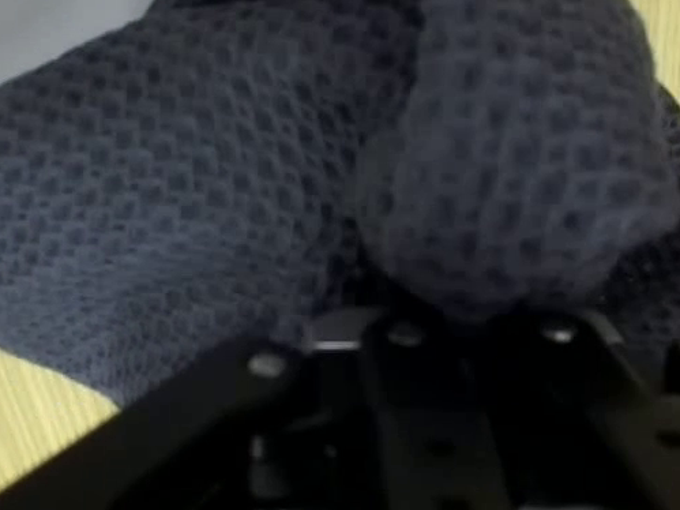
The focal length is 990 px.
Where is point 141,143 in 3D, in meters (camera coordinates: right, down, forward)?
(-0.030, -0.017, 0.147)

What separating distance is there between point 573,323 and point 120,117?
2.79 inches

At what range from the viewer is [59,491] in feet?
0.317

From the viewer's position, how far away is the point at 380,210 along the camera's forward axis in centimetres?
13.5

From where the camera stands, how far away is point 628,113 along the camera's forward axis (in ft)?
0.435

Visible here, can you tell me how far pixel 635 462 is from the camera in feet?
0.323

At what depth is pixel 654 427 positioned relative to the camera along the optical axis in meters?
0.104

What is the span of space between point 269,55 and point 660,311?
68 millimetres

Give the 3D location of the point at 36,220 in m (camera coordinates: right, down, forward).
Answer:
(-0.047, -0.005, 0.150)

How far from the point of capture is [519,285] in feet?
0.441

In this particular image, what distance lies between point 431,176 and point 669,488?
0.049 metres

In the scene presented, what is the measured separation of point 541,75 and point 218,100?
48mm

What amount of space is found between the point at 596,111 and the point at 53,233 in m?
0.081

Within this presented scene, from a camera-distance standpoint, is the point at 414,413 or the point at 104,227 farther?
the point at 104,227

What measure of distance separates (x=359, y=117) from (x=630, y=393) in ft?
0.190

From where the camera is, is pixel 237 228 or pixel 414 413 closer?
pixel 414 413

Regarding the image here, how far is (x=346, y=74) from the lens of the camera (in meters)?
0.147

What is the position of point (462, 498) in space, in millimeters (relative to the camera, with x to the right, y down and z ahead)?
(11, 22, 92)

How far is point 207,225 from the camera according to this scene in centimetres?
14.8

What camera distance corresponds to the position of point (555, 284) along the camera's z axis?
13.5cm
